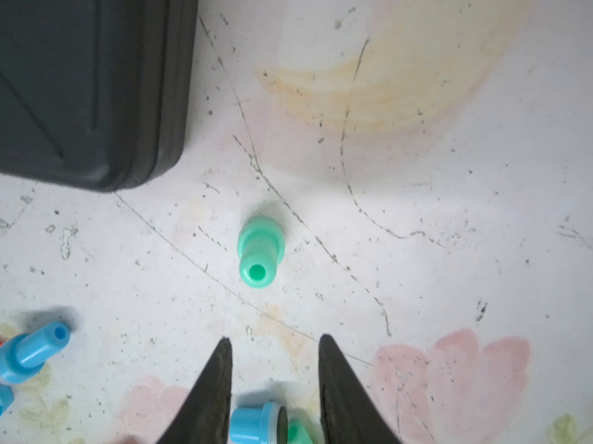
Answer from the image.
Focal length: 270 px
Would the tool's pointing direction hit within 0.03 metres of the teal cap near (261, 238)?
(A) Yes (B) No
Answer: (A)
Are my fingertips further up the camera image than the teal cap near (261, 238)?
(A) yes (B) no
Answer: (B)
